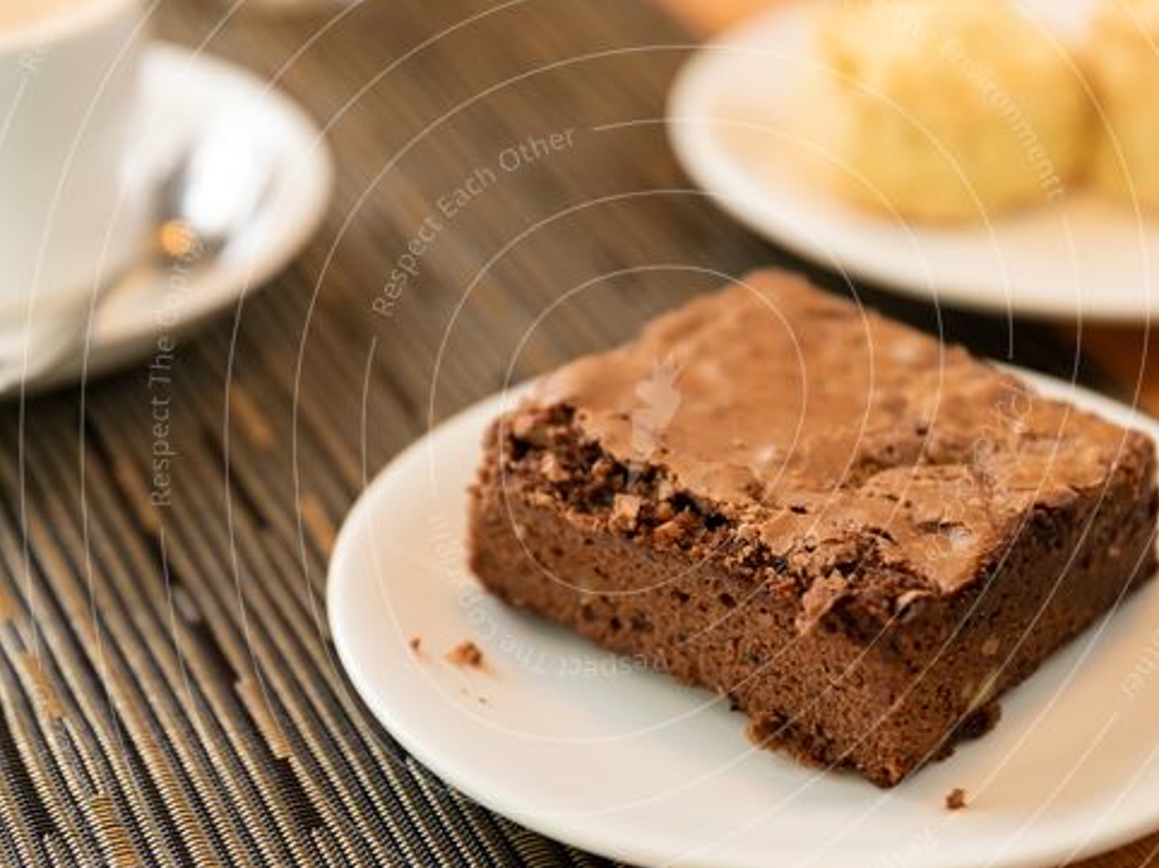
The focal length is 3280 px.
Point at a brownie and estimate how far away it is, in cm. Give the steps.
Pixel: (813, 518)
Edge pixels: (482, 470), (1155, 566)
Size in the image = sqrt((1155 - 482)**2 + (566 - 470)**2) = 680 px
Real size ~ 11.0 cm
Distance from the camera = focal length * real size / size in the image = 3280 * 11.0 / 680 = 53.1 cm
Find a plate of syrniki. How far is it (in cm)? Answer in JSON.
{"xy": [1078, 140], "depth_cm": 67.2}
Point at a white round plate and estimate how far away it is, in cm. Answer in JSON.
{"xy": [785, 811], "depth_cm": 50.3}
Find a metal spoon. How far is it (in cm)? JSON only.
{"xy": [162, 253], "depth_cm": 62.2}
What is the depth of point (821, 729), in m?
0.513
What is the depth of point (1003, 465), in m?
0.528
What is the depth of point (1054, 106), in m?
0.663
